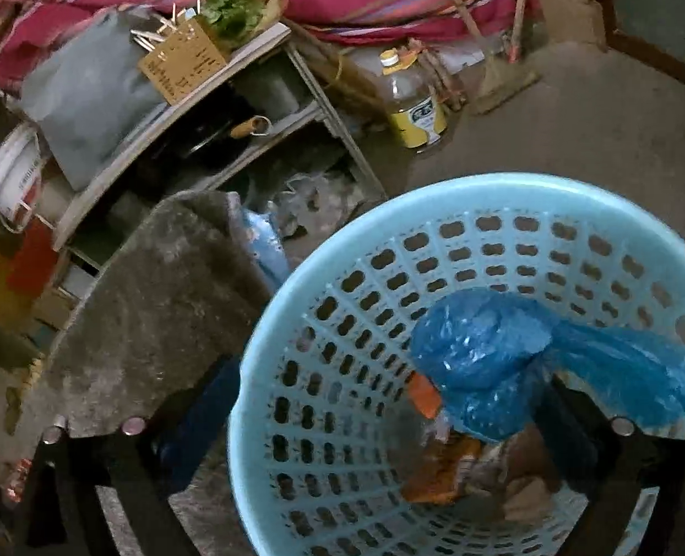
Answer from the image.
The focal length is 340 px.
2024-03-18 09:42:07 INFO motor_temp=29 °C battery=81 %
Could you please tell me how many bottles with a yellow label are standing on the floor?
One bottle
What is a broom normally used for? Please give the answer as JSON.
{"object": "broom", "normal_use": "sweeping floors"}
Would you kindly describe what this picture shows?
A gripper's dark jaws reach over a light blue perforated plastic basket holding a crumpled blue plastic bag and some scraps, in a cluttered room with a low shelf, a bottle and a broom in the background.
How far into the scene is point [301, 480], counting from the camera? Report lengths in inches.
6.8 in
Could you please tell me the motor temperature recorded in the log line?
29 °C
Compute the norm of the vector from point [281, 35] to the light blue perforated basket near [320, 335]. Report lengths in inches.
22.3 in
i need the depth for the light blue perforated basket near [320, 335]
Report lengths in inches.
8.3 in
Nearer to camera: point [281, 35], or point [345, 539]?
Point [345, 539]
